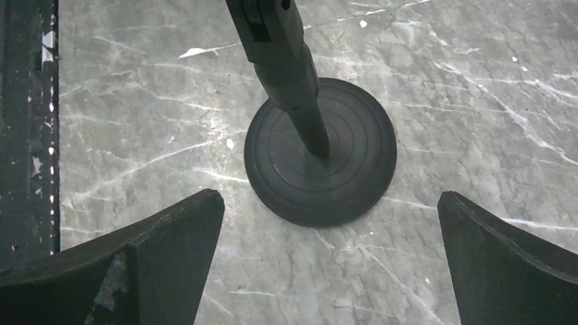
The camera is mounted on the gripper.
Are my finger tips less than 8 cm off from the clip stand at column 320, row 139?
no

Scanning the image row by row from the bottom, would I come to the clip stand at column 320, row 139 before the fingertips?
no

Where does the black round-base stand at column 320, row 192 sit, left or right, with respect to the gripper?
left

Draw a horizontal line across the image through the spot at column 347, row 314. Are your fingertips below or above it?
above

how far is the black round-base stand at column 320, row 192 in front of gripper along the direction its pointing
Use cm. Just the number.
7.4

